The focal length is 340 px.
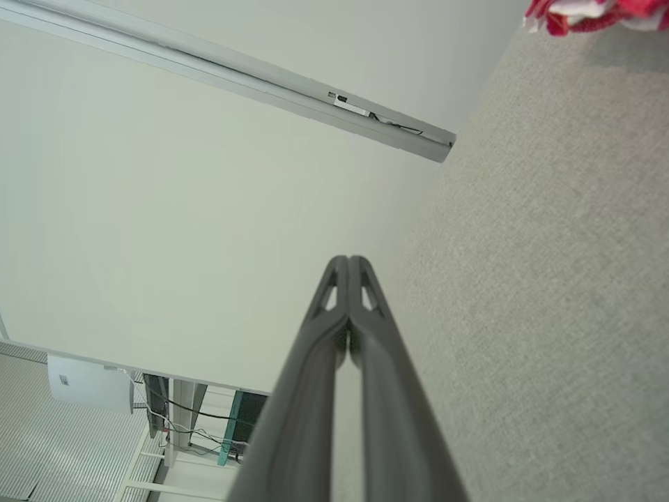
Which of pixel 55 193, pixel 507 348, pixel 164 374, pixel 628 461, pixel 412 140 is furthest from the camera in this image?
pixel 164 374

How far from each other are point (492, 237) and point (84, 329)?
4.053 ft

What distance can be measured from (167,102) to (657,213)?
719mm

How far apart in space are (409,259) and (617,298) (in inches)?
9.81

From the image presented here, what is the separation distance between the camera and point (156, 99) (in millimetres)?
632

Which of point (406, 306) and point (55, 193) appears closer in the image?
point (406, 306)

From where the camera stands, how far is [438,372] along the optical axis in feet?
0.853

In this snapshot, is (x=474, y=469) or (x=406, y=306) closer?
(x=474, y=469)

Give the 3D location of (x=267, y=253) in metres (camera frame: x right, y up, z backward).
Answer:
(-0.164, -0.005, -0.842)

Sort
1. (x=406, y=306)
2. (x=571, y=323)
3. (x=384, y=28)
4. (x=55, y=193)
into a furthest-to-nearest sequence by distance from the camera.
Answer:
(x=55, y=193) → (x=384, y=28) → (x=406, y=306) → (x=571, y=323)

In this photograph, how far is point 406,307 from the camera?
13.83 inches

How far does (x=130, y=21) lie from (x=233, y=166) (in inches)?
11.23

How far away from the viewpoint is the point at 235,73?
1.974 ft

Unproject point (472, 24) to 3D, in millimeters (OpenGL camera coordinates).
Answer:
(222, 367, -526)

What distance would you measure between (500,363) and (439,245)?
13.9 centimetres

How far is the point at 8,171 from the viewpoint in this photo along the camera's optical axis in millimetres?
741

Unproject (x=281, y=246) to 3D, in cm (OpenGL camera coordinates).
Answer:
(-12.8, 1.2, -82.9)

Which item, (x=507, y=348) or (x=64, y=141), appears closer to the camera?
(x=507, y=348)

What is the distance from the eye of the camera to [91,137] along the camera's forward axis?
0.684 meters

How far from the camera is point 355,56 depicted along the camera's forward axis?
0.568 meters

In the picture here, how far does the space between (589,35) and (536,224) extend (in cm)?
12.3

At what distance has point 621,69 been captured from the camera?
0.543 ft

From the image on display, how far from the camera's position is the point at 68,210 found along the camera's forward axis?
797mm
